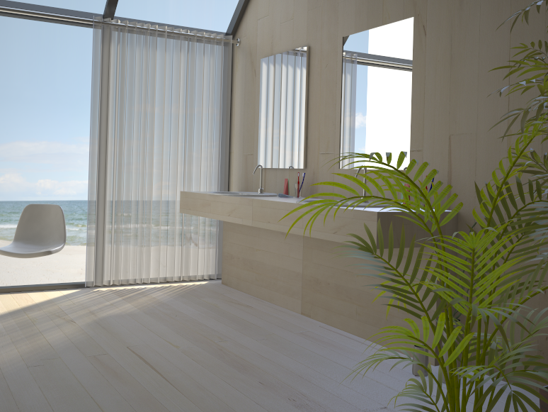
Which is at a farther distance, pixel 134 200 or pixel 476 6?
pixel 134 200

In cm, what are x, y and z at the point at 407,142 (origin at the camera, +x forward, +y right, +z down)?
(358, 76, -36)

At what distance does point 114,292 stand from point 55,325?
1.04 metres

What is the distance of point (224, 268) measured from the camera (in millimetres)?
5240

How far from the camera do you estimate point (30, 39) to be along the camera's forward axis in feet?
45.8

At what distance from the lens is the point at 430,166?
11.2 ft

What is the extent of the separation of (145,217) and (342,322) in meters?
1.95

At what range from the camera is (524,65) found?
114 inches

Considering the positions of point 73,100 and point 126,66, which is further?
point 73,100

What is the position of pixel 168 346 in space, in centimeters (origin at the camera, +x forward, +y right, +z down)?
(338, -57, 75)

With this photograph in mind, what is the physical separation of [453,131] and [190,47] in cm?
264

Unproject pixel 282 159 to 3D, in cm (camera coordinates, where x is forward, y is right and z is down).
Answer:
(466, 7, -34)

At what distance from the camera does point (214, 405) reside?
257 cm

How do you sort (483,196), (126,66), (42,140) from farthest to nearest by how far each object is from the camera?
(42,140)
(126,66)
(483,196)

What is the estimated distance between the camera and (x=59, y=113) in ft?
46.9

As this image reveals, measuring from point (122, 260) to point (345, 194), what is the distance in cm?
194

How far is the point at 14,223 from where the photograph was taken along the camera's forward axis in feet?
46.2

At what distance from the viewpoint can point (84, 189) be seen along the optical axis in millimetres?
14594

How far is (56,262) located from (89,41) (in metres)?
5.22

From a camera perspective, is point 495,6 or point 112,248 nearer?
point 495,6

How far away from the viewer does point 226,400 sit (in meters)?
2.63

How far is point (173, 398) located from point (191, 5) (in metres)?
13.7

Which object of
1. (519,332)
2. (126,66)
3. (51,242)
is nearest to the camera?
(519,332)
